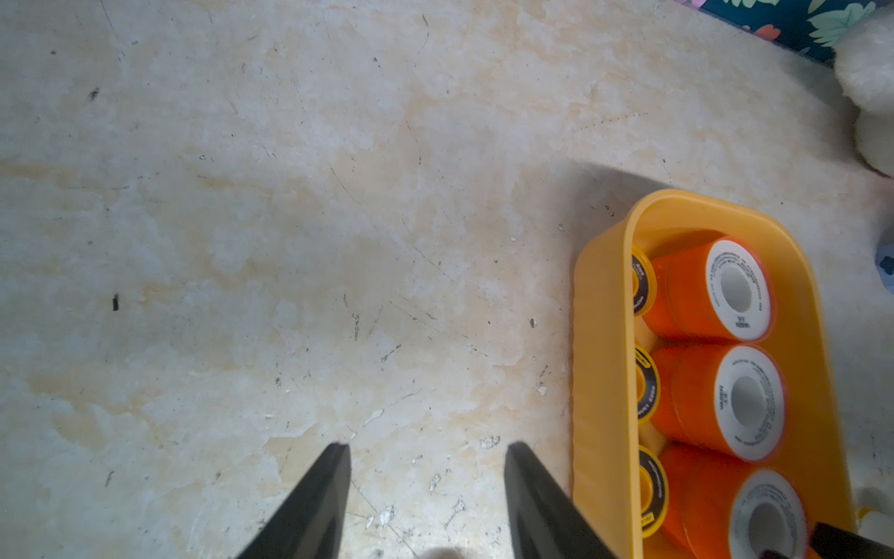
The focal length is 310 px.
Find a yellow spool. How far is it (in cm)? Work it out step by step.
Pixel: (644, 272)
Edges: (642, 251), (645, 311)
Size in pixels = sqrt((645 - 642)^2 + (311 - 251)^2) = 60 px
Real size ≈ 4.2 cm
Distance = focal length * real size / size in pixels = 310 * 4.2 / 60 = 21.7 cm
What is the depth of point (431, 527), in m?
0.19
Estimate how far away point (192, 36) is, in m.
0.22
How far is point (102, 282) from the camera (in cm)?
17.8
